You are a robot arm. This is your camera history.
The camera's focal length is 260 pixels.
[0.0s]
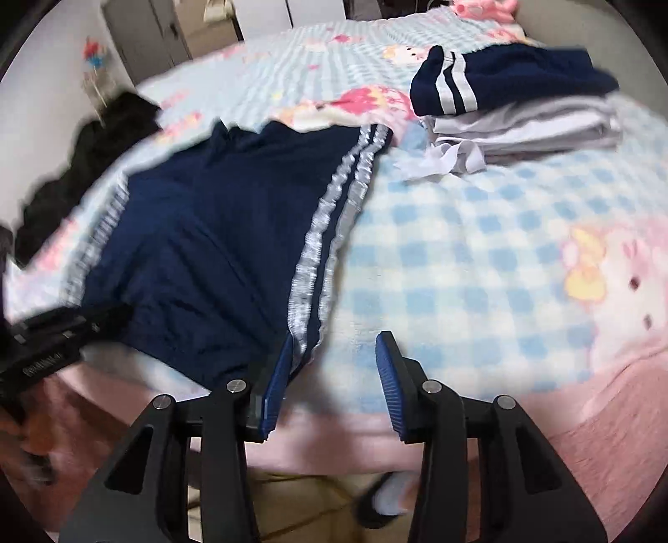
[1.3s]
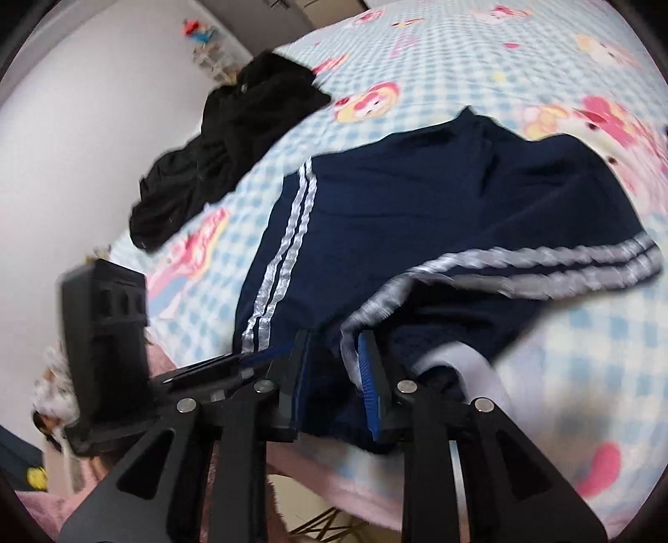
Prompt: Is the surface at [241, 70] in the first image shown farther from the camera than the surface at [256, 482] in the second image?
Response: yep

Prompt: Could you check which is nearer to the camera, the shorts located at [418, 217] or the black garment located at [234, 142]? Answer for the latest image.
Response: the shorts

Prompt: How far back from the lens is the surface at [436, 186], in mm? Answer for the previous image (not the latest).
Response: approx. 162 millimeters

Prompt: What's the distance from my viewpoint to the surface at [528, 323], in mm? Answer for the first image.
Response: approx. 105 millimeters

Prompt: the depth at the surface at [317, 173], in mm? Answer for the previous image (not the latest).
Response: approx. 196 millimeters

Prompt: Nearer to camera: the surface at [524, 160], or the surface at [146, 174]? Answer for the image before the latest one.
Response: the surface at [524, 160]

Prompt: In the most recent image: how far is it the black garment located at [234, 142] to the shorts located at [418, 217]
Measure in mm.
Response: approx. 319 millimeters

